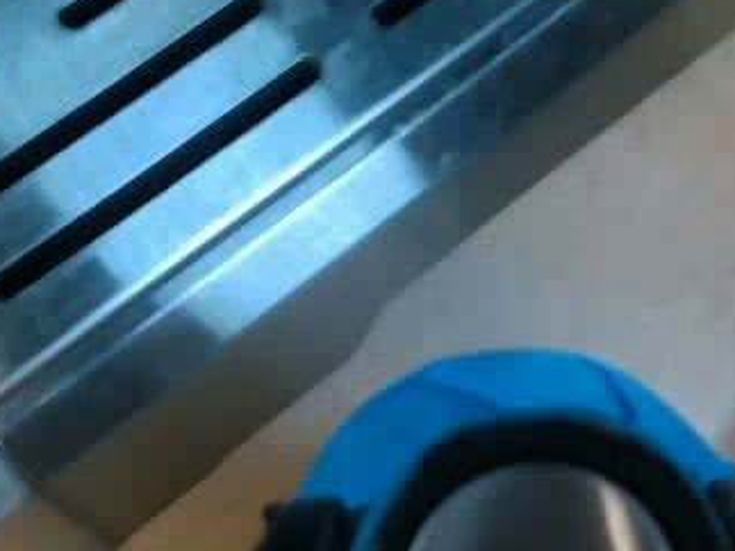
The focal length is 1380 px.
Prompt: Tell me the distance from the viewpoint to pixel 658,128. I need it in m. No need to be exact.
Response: 0.29

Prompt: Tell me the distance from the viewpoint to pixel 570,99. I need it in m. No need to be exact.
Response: 0.25

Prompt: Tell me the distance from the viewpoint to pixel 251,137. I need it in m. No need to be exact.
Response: 0.23

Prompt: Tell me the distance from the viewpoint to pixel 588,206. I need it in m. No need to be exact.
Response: 0.29

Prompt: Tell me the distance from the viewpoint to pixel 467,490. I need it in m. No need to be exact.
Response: 0.09

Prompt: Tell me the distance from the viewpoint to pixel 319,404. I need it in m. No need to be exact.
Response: 0.28

